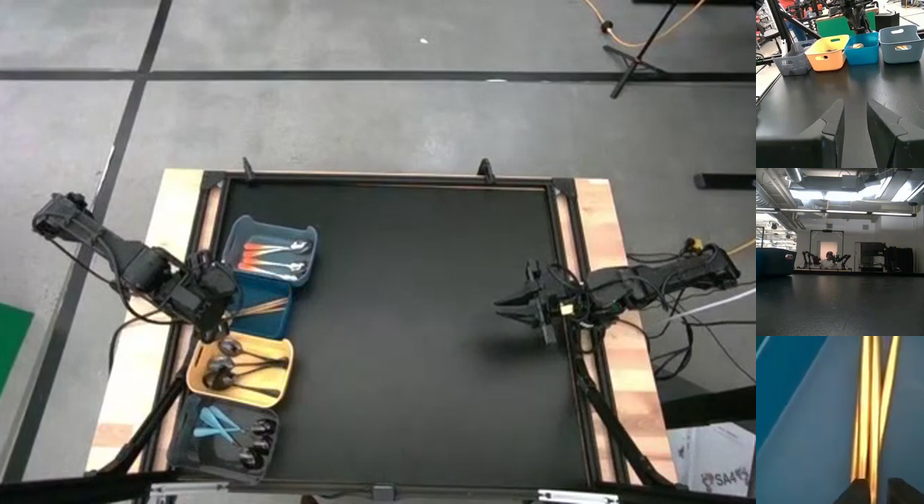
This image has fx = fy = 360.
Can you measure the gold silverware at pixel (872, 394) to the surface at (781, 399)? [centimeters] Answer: 5.6
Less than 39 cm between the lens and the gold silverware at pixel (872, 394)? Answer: Yes.
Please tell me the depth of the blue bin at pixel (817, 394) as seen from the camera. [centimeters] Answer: 22.8
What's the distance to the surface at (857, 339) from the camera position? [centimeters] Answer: 22.8
